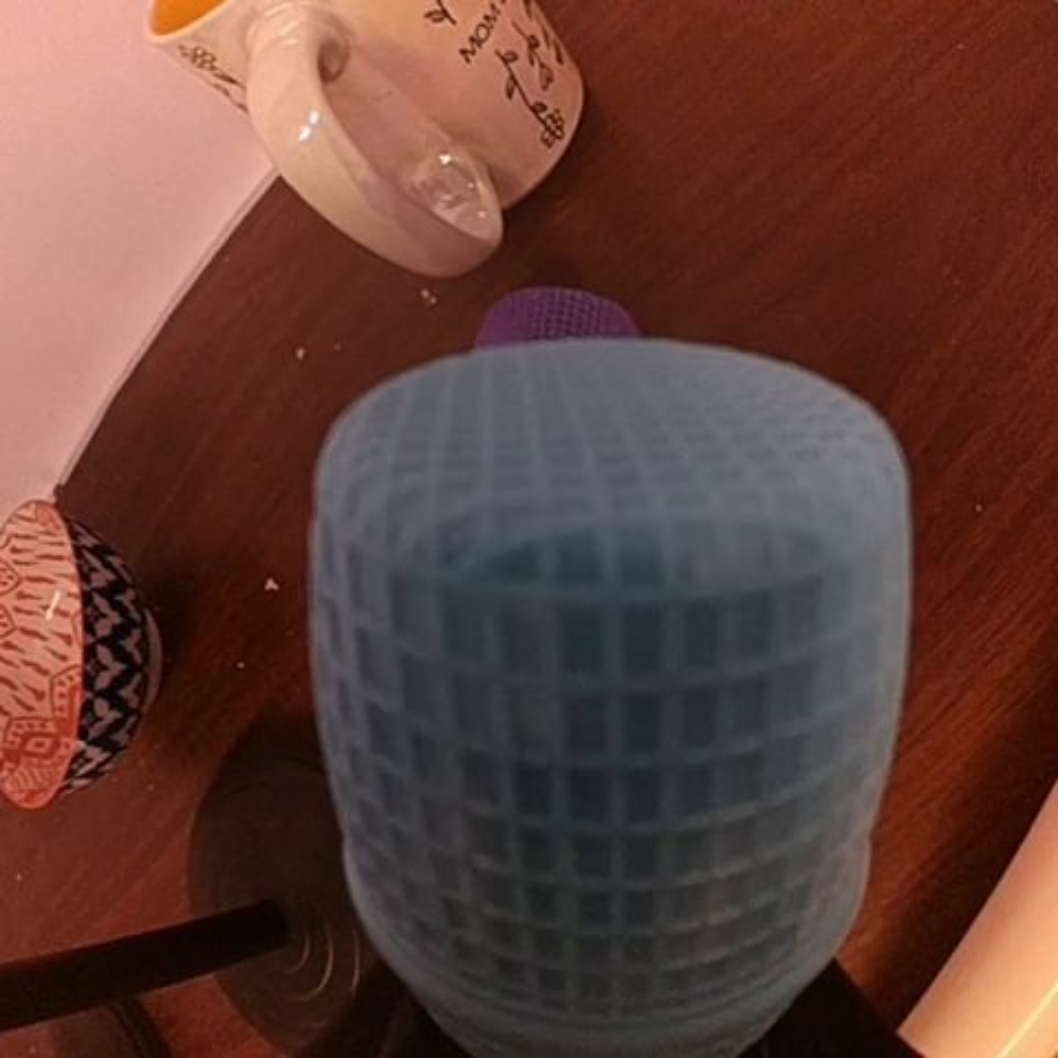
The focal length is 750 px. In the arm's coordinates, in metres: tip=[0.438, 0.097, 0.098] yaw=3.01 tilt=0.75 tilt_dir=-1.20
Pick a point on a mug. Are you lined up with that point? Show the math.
Mug: pixel (413, 115)
Where the gripper would land if lowered vertically: (752, 820)
Gap right in the image: about -0.061 m
Gap up in the image: about 0.180 m
Image right, in the arm's axes = (cos(yaw), sin(yaw)) = (cos(3.01), sin(3.01)) = (-0.991, 0.131)
Image up, in the arm's axes = (-sin(yaw), cos(yaw)) = (-0.131, -0.991)
Move = gap right * image right + gap up * image up = -0.061 * (-0.991, 0.131) + 0.180 * (-0.131, -0.991) = (0.037, -0.186) m
Target = tip + move = (0.438, 0.097) + (0.037, -0.186) = (0.475, -0.089) m
Length of the move = sqrt(0.037^2 + (-0.186)^2) = 0.190 m
Lined up (within 0.02 m)? 0.190 >= 0.02, so no
